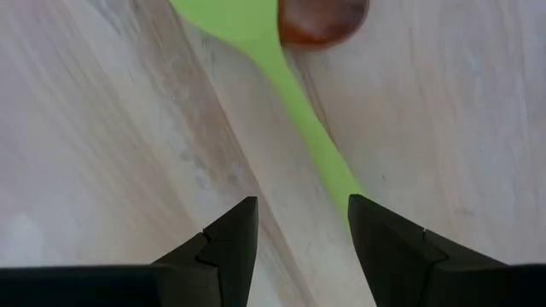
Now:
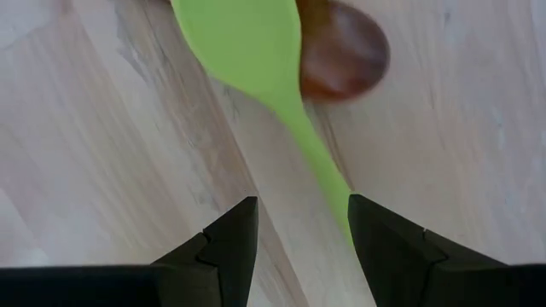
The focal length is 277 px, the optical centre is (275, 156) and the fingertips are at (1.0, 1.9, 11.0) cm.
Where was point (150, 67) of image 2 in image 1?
[122, 16]
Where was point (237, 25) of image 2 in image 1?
out of view
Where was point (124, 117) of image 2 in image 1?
[100, 74]
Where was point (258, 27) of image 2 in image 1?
out of view
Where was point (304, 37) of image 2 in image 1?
out of view
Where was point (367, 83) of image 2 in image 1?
[348, 28]
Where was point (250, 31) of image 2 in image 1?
out of view
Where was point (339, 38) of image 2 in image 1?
out of view
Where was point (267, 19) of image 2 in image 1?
out of view
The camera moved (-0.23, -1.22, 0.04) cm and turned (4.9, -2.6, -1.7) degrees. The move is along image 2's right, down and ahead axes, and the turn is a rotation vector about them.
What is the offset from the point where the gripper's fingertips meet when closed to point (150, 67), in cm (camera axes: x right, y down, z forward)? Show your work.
Match in image 1: (122, 16)
Lens distortion: small
With the camera's turn undone = (122, 16) rotated by (-4.9, 2.6, 1.7) degrees = (147, 43)
Disparity in y = 43 - 67 = -24 px
Pixels from centre = 43 - 156 = -113 px
Depth = (focal length × move down - pixels from centre × move ahead) / disparity = (277 × (-1.22) - (-113) × 0.04) / (-24) = (-337.94 - (-4.52)) / (-24) = -333.42 / (-24) = 13.9 cm
Right of the camera = (x - centre x) × depth / focal length = (150 - 275) × 13.9 / 277 = -6.3 cm
Down from the camera = (y - centre y) × depth / focal length = (67 - 156) × 13.9 / 277 = -4.5 cm
From the fingertips = (right, down, depth) - fingertips = (-6.3, -4.5, 13.9) - (1.0, 1.9, 11.0) = (-7.3, -6.4, 2.9) cm
If I closed now, would that point be between the fingertips? no
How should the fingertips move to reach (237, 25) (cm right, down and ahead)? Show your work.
Match in image 1: out of view, so can't triangulate
Depth ≈ 10.7 cm
Right of the camera = (x - centre x) × depth / focal length = (237 - 275) × 10.7 / 277 = -1.5 cm
Down from the camera = (y - centre y) × depth / focal length = (25 - 156) × 10.7 / 277 = -5.1 cm
From the fingertips = (right, down, depth) - fingertips = (-1.5, -5.1, 10.7) - (1.0, 1.9, 11.0) = (-2.5, -7.0, -0.3) cm
If I closed now, would that point be between the fingertips? no
